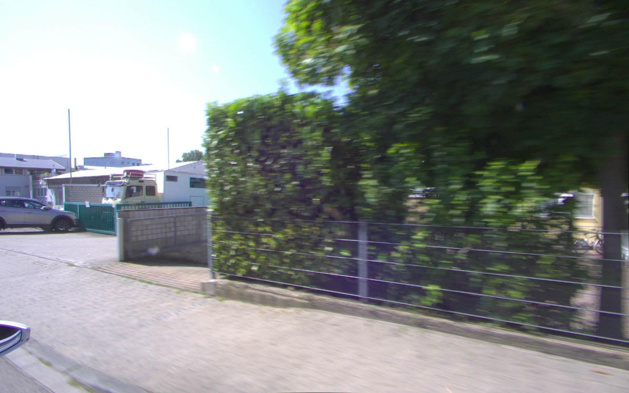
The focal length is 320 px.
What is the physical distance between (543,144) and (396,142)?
1.38 meters

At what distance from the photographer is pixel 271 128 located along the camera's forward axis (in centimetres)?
410

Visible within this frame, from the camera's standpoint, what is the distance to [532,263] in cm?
278

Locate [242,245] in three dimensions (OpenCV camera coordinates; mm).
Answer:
(-1034, 588, 4621)

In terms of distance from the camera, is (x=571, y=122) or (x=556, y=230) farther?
(x=556, y=230)

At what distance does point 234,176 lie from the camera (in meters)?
4.48

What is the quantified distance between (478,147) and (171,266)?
7.35m

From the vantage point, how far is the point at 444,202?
321 cm

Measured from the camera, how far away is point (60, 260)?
7912 mm

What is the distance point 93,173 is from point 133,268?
3557 centimetres

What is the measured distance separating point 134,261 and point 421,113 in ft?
24.8

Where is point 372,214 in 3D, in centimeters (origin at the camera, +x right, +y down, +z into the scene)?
(66, 13, 363)

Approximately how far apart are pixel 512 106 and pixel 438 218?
117 centimetres

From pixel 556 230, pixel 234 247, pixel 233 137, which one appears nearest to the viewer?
pixel 556 230

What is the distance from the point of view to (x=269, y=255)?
15.1 feet

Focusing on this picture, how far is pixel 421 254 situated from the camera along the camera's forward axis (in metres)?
3.27

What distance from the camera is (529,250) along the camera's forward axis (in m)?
2.84

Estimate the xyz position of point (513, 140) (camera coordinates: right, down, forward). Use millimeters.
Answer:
(1996, -594, 3224)

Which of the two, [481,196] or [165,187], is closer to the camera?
[481,196]

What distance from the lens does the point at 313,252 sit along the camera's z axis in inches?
158

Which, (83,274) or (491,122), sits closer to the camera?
(491,122)

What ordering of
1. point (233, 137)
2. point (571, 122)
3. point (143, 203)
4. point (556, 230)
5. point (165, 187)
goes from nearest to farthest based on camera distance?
point (571, 122) → point (556, 230) → point (233, 137) → point (143, 203) → point (165, 187)

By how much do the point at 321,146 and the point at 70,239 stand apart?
14316mm
